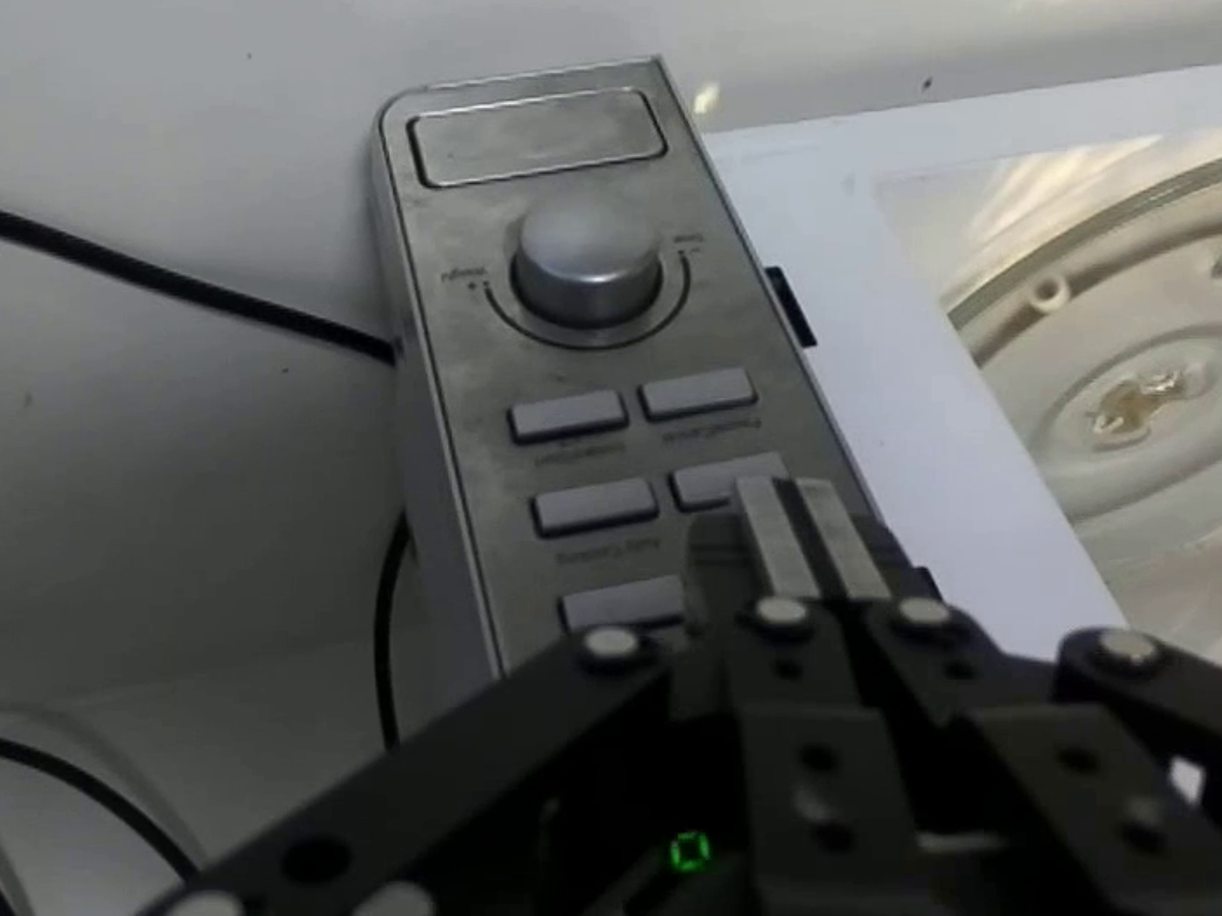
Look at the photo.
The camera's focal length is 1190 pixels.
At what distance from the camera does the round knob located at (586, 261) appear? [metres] 0.250 metres from the camera.
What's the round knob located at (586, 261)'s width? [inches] My estimate is 1.3 inches.
